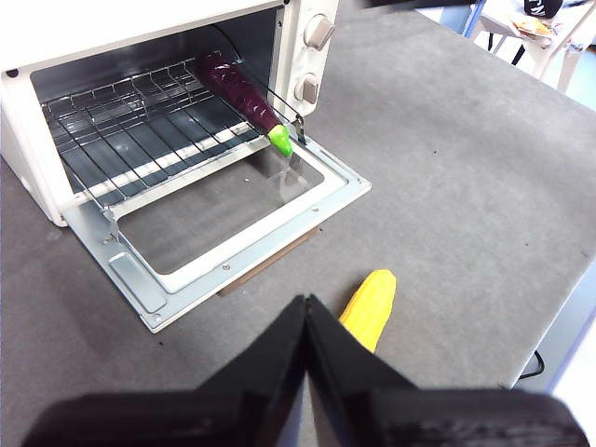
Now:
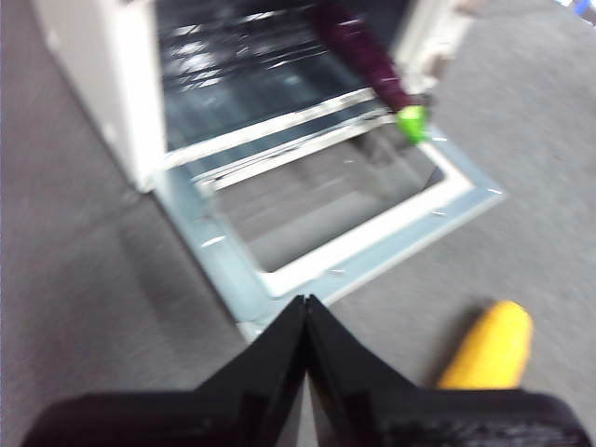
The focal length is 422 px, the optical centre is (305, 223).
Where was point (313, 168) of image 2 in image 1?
[216, 188]
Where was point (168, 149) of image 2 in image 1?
[77, 189]
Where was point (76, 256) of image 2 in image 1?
[8, 289]
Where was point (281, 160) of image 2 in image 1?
[181, 184]
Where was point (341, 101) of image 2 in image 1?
[230, 131]
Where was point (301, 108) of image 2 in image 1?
[195, 141]
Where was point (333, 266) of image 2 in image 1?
[224, 262]
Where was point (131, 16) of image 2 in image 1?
[11, 90]
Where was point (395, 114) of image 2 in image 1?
[263, 133]
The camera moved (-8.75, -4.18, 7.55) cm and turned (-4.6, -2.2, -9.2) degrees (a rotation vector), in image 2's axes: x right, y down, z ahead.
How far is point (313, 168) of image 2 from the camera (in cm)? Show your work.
Match in image 1: (216, 188)
Lens distortion: small
Corrected for the turn = (216, 188) rotated by (4.6, 2.2, 9.2) degrees = (241, 141)
Disparity in x = 241 - 313 = -72 px
Pixels from centre = 241 - 305 = -64 px
Depth = (focal length * move right - pixels from centre * move ahead) / disparity = (422 * (-8.75) - (-64) * 7.55) / (-72) = (-3692.5 - (-483.2)) / (-72) = -3209.3 / (-72) = 44.6 cm
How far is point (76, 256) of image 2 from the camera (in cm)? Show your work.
Match in image 1: (8, 289)
Lens distortion: small
Corrected for the turn = (8, 289) rotated by (4.6, 2.2, 9.2) degrees = (29, 208)
Disparity in y = 208 - 256 = -48 px
Pixels from centre = 208 - 223 = -15 px
Depth = (focal length * move down - pixels from centre * move ahead) / disparity = (422 * (-4.18) - (-15) * 7.55) / (-48) = (-1763.96 - (-113.25)) / (-48) = -1650.71 / (-48) = 34.4 cm
